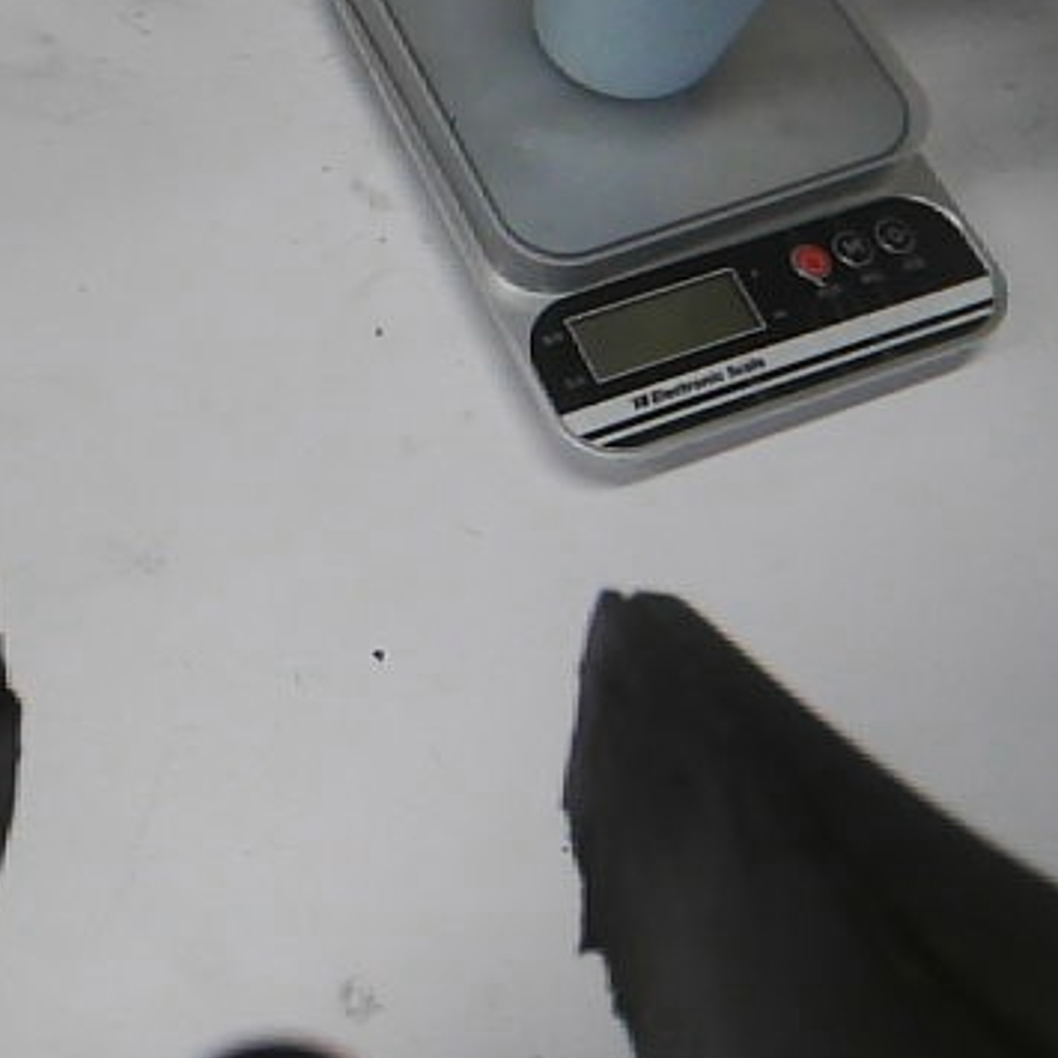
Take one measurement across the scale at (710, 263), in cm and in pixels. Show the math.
Real size ≈ 14.4 cm
Edges: (454, 232), (864, 27)
Size in pixels = √((864 - 454)² + (232 - 27)²) = 458 px
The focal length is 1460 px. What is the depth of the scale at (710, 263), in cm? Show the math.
Distance = focal length × real size / size in pixels = 1460 × 14.4 / 458 = 45.9 cm
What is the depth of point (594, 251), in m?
0.41
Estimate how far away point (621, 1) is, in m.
0.38
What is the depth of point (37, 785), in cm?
35.8
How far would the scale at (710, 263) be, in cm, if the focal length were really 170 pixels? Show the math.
Distance = focal length × real size / size in pixels = 170 × 14.4 / 458 = 5.3 cm
